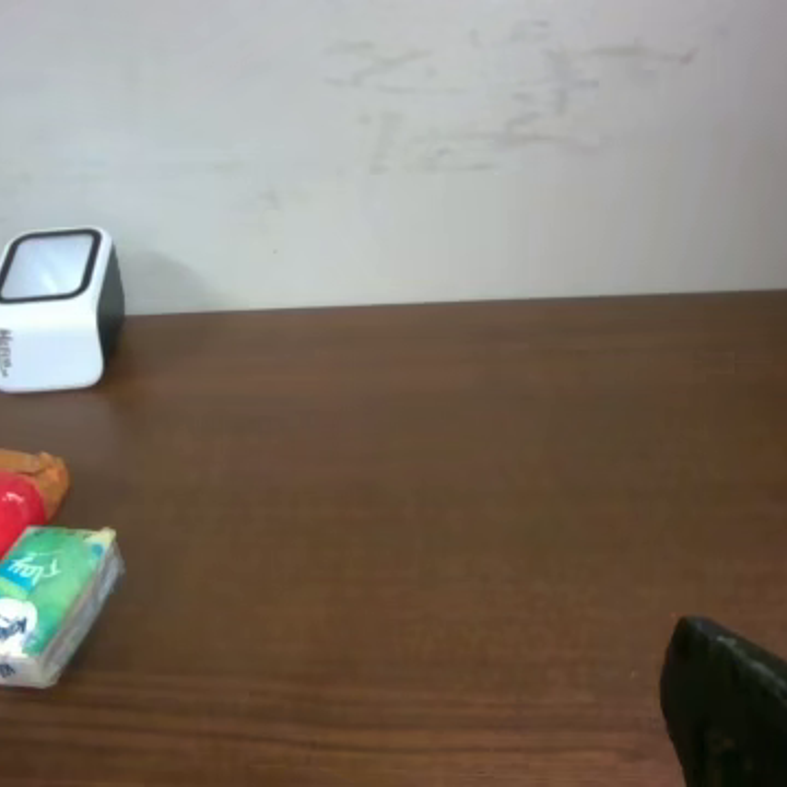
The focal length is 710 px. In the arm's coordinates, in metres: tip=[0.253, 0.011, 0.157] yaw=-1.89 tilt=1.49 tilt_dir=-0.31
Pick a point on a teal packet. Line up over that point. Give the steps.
Teal packet: pixel (29, 613)
Where the gripper would land: below the picture
Gap right in the picture ≈ -0.134 m
Gap up in the picture ≈ 0.147 m
Picture right, in the arm's axes = (cos(yaw), sin(yaw)) = (cos(-1.89), sin(-1.89)) = (-0.314, -0.949)
Picture up, in the arm's axes = (-sin(yaw), cos(yaw)) = (0.949, -0.314)
Move = gap right × picture right + gap up × picture up = -0.134 × (-0.314, -0.949) + 0.147 × (0.949, -0.314) = (0.182, 0.081) m
Goal = tip + move = (0.253, 0.011) + (0.182, 0.081) = (0.435, 0.092) m
Distance to move = √(0.182² + 0.081²) = 0.199 m
Lined up to begin with (within 0.02 m)? 0.199 ≥ 0.02, so no
